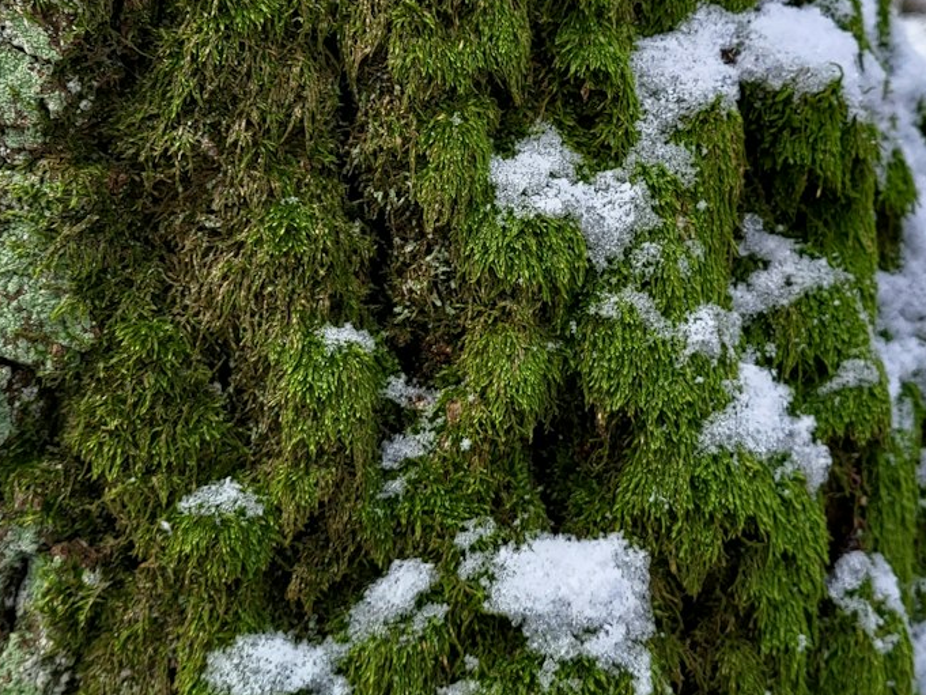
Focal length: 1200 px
(1) Could a parallel gripper set to 2.4 cm close around the snow clump located at (575, 601)? (Y/N)
Solution: N.
(2) How far away does the snow clump located at (575, 601) sit from the point where this was shot? Round it.
Solution: Around 34 cm.
